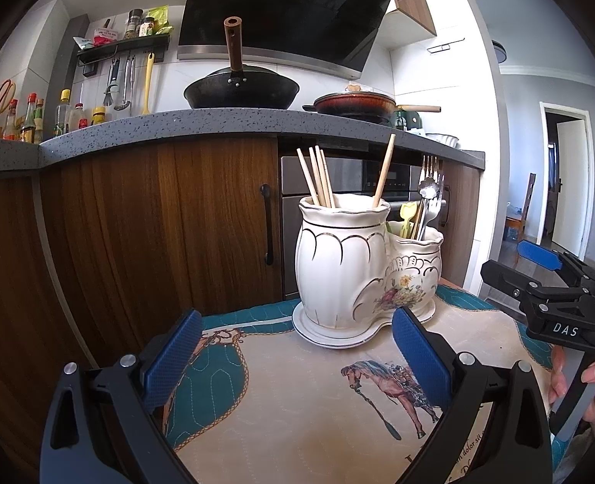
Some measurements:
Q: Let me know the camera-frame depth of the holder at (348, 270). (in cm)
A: 19.2 cm
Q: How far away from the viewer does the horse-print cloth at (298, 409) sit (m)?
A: 0.164 m
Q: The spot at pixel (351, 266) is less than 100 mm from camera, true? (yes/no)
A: no
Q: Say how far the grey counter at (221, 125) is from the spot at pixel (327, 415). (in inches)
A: 15.7 in
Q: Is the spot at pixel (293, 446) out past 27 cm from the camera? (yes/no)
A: no
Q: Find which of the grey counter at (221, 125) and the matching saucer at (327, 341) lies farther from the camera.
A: the grey counter
